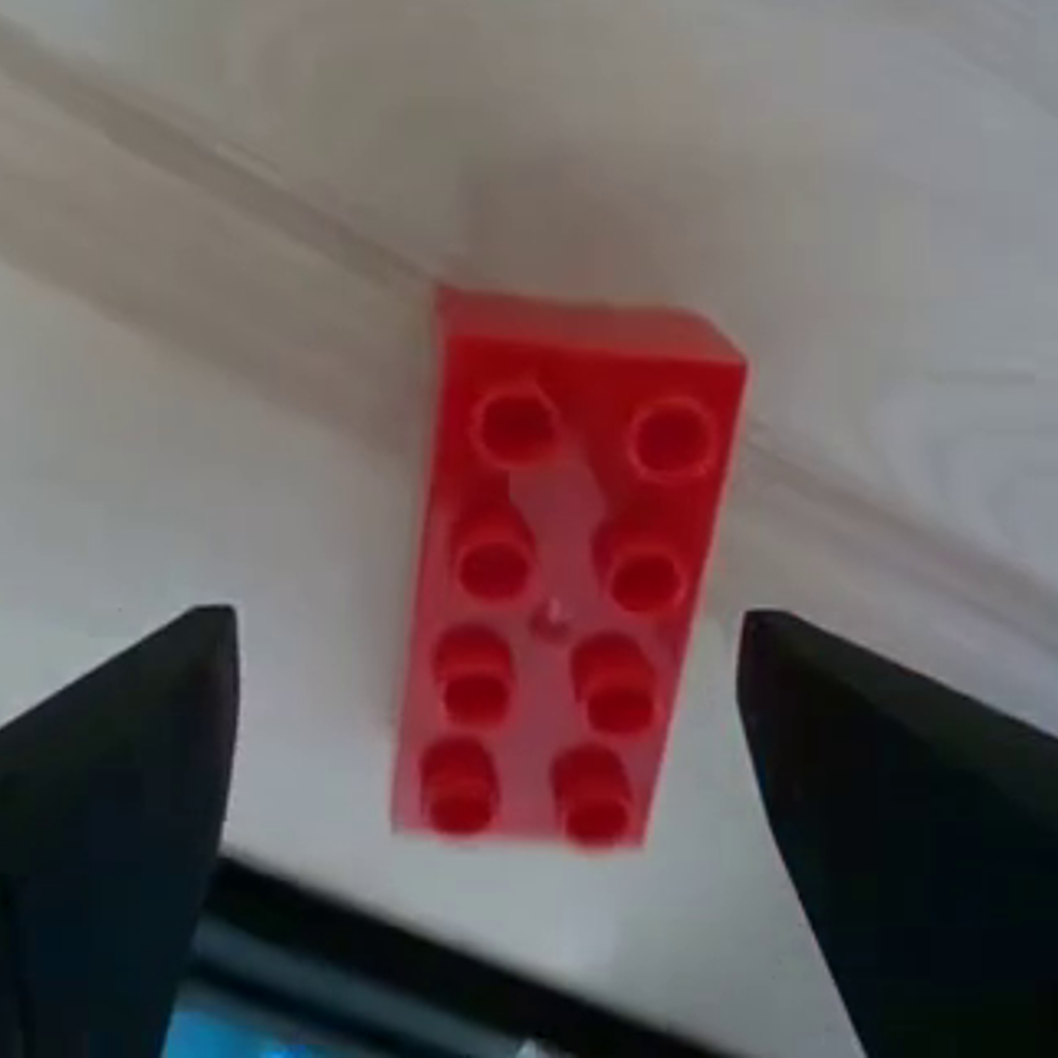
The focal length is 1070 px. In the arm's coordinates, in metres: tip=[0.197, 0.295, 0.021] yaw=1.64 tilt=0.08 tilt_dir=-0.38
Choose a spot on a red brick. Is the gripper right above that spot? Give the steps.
Red brick: at (566, 563)
Spot straight below the gripper: (496, 600)
Offset right in the image: about 0.007 m
Offset up in the image: about 0.003 m
Image right, in the arm's axes = (cos(yaw), sin(yaw)) = (cos(1.64), sin(1.64)) = (-0.069, 0.998)
Image up, in the arm's axes = (-sin(yaw), cos(yaw)) = (-0.998, -0.069)
Move = offset right * image right + offset up * image up = 0.007 * (-0.069, 0.998) + 0.003 * (-0.998, -0.069) = (-0.003, 0.007) m
Target = tip + move = (0.197, 0.295) + (-0.003, 0.007) = (0.194, 0.302) m
Length of the move = sqrt((-0.003)^2 + 0.007^2) = 0.008 m
Lined up (within 0.02 m)? 0.008 < 0.02, so yes
